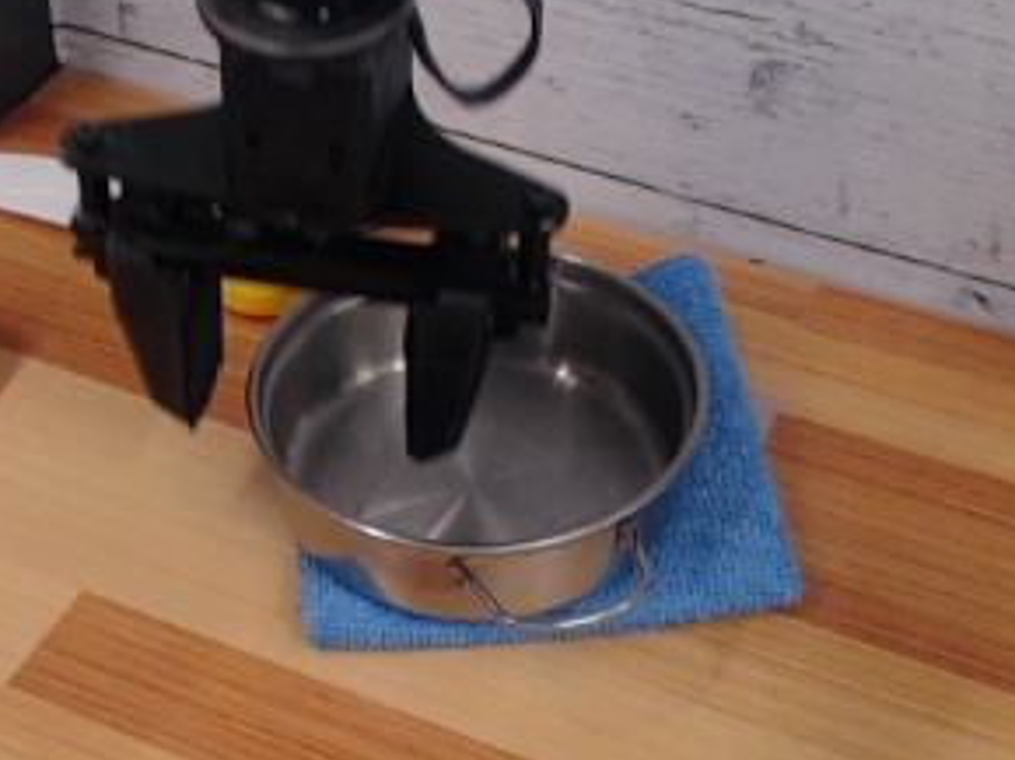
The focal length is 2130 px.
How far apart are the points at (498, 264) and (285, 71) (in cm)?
6.5
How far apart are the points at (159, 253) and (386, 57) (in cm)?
6.4
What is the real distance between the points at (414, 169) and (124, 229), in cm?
6.1
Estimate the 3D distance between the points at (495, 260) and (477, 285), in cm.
0.6
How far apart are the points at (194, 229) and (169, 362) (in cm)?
3.1
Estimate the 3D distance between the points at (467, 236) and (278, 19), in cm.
6.7
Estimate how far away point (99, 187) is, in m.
0.435
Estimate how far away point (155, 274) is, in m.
0.433
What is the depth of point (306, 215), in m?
0.414
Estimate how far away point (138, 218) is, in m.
0.434
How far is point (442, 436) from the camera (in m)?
0.451
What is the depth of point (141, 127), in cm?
43.1
